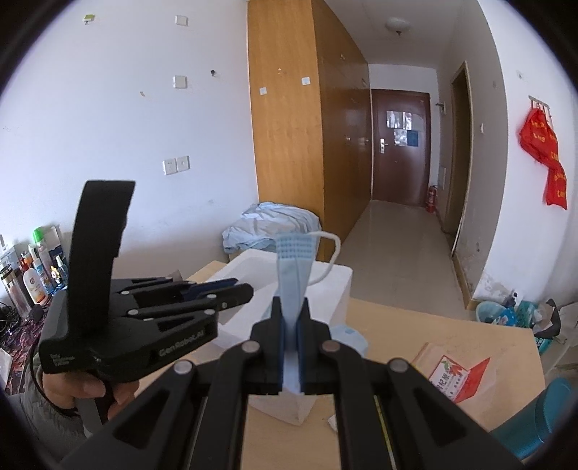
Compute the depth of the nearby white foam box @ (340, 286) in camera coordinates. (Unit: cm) 25.3 cm
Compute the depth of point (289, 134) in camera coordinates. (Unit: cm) 145.3 cm
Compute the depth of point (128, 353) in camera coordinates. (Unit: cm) 7.1 cm
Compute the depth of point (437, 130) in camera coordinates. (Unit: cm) 262.0 cm
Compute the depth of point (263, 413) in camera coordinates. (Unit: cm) 24.4 cm
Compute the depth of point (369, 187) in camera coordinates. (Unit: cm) 336.6 cm
